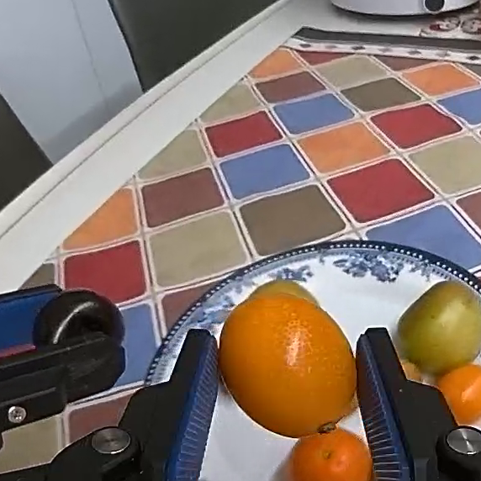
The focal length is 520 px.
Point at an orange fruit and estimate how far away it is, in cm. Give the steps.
Position in the image: (285, 359)
Edges: (287, 296), (287, 436)
Size in pixels = 436 - 296 = 140 px
Real size ≈ 3.2 cm
Distance = focal length · real size / size in pixels = 520 · 3.2 / 140 = 11.9 cm
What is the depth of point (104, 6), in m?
1.112
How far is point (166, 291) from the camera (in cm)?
35.8
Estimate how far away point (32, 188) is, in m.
0.499
